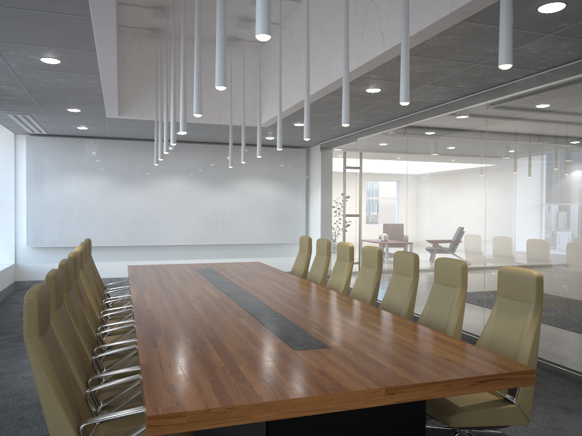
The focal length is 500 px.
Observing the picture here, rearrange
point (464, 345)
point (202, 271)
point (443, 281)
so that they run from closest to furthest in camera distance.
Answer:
point (464, 345) → point (443, 281) → point (202, 271)

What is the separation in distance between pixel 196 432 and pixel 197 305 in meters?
1.25

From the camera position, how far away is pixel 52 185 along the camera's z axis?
446 inches

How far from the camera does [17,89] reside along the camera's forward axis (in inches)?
277

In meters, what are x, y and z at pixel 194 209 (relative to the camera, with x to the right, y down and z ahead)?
(-2.38, -0.20, 12.37)

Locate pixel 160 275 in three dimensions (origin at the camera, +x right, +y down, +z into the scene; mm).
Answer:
(-1893, 829, 7316)

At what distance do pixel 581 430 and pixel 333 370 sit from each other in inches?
106

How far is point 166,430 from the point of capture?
2.39 metres

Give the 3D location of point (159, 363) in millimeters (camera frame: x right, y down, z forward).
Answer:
(-824, 913, 3156)

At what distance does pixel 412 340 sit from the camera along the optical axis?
12.3 ft

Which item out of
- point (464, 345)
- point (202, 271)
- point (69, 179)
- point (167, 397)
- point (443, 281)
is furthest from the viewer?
point (69, 179)

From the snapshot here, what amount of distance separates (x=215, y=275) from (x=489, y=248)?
3848mm

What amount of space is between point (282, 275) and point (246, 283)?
3.20 feet

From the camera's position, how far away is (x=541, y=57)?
5.37m

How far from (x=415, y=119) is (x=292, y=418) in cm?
667

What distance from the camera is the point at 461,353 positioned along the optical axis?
3412 mm

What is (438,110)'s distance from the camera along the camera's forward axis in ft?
25.8

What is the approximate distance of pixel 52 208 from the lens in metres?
11.3

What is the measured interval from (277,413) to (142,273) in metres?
5.30

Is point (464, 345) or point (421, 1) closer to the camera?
point (464, 345)

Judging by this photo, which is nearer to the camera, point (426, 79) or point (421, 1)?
point (421, 1)

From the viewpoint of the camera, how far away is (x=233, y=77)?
378 inches
